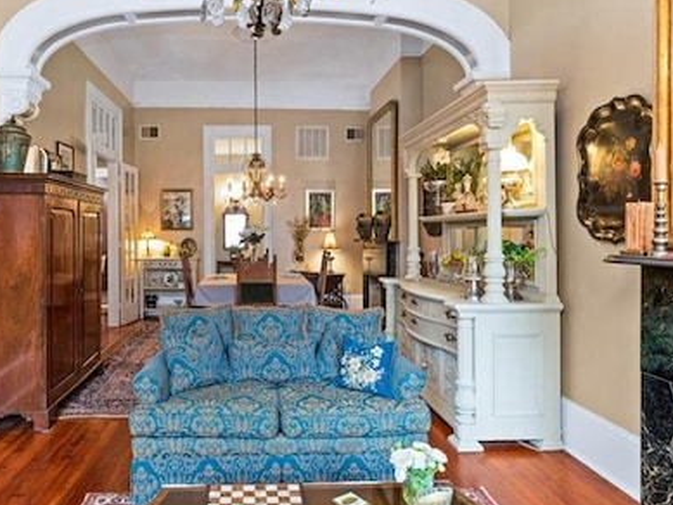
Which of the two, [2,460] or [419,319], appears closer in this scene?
[2,460]

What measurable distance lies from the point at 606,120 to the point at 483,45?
1498 mm

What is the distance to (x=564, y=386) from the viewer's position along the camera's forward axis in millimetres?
3971

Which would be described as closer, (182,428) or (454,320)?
(182,428)

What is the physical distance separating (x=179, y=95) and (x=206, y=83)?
0.51m

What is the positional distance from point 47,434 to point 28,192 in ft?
5.58

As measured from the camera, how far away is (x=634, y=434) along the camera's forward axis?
10.9ft

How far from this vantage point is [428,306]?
14.6 feet

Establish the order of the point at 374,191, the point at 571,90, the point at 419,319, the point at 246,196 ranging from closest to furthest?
the point at 571,90
the point at 419,319
the point at 246,196
the point at 374,191

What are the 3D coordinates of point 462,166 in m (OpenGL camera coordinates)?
(1.01, 0.71, -4.90)

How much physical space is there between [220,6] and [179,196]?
7345 mm

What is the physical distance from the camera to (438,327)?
4253 millimetres

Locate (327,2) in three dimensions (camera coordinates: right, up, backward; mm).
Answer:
(-81, 1943, -4444)

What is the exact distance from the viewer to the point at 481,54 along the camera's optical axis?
466cm

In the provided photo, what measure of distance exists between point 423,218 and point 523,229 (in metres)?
1.13

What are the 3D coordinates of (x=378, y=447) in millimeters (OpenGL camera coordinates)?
(196, -990, -2991)

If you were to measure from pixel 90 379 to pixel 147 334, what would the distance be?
2284 mm

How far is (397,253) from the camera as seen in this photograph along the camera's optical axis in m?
7.77

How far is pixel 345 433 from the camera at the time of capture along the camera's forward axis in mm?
2953

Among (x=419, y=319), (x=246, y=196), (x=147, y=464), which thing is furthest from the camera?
(x=246, y=196)

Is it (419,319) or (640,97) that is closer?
(640,97)

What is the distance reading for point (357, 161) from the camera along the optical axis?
971 cm

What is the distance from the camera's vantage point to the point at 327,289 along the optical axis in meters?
9.04
